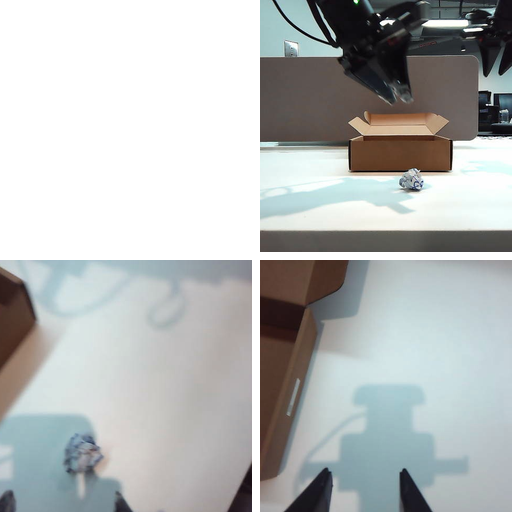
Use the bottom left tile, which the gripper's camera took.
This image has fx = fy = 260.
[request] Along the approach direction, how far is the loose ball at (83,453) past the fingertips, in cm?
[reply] 9.9
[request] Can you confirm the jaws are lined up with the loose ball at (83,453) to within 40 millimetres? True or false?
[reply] False
